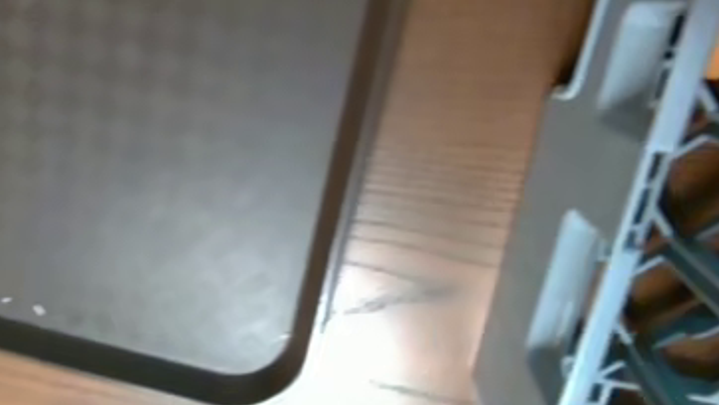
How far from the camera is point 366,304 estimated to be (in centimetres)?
31.9

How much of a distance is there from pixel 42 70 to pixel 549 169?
0.752 feet

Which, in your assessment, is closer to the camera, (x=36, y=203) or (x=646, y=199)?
(x=646, y=199)

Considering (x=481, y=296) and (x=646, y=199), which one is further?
(x=481, y=296)

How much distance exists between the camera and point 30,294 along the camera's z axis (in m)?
0.326

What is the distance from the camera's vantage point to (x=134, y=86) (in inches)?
11.44

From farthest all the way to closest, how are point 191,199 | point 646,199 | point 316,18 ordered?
point 191,199, point 316,18, point 646,199

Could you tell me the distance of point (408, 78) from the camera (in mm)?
286

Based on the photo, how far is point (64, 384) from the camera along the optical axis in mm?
344

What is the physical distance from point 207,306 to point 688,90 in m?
0.230

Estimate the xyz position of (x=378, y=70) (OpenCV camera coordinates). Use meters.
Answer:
(0.007, -0.057, 0.284)

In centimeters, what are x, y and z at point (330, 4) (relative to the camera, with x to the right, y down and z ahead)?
(-1.3, -8.3, 27.7)

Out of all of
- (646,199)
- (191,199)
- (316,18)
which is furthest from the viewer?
(191,199)

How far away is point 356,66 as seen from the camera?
284 millimetres

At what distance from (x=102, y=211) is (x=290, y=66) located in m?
0.119

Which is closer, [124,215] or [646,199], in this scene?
[646,199]

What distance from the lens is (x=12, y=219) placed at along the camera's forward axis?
0.314 m

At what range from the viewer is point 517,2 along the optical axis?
276 millimetres

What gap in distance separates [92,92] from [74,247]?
0.081 metres

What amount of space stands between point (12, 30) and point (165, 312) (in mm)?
154

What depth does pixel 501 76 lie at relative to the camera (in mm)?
285

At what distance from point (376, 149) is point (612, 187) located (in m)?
0.115

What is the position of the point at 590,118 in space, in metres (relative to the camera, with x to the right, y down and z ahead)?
(0.079, -0.029, 0.235)
